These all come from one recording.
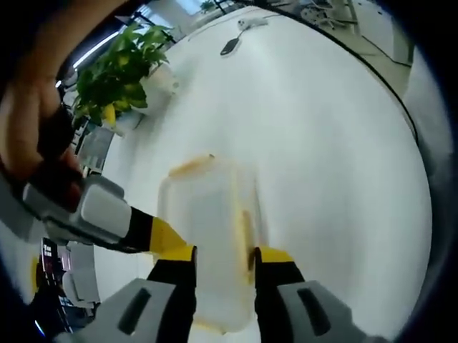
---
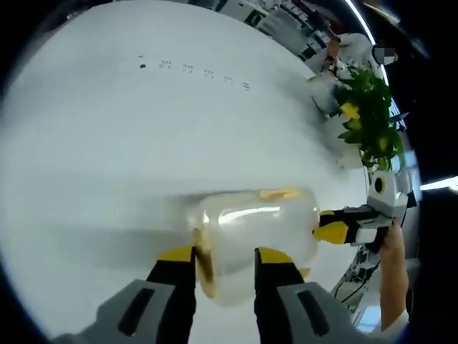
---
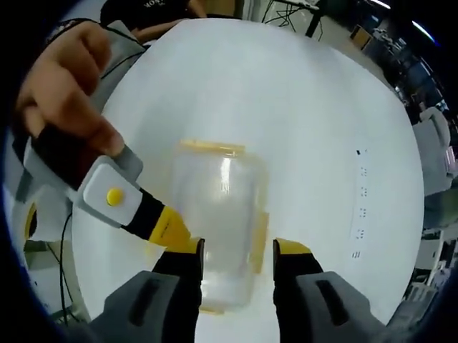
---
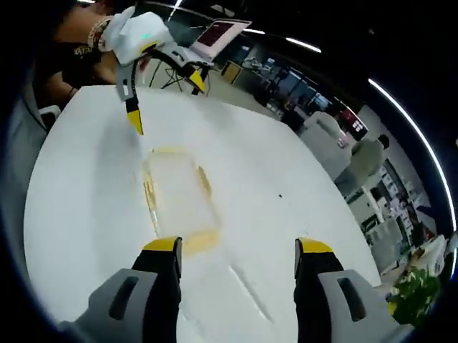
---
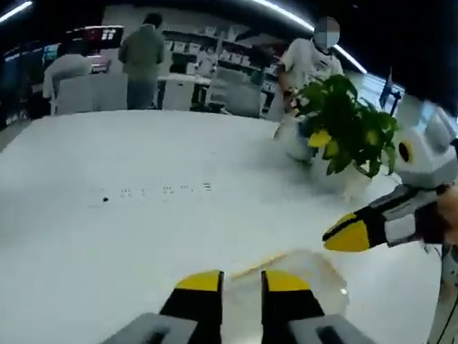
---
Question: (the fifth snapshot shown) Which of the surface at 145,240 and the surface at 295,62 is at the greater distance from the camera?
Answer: surface at 295,62

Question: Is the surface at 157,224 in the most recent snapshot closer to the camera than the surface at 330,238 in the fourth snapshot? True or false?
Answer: True.

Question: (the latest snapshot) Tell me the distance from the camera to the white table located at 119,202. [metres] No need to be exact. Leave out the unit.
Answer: 0.31

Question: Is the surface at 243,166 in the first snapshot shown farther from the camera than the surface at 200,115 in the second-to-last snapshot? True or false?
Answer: False.

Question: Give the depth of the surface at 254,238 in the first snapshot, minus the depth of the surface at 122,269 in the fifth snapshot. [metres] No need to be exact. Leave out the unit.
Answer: -0.04

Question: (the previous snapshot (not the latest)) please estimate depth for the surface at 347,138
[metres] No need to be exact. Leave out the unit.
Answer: 2.44

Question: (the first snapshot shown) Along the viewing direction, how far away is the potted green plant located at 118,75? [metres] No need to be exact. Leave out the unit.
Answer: 0.25

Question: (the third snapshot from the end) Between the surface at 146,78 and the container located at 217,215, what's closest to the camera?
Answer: container located at 217,215

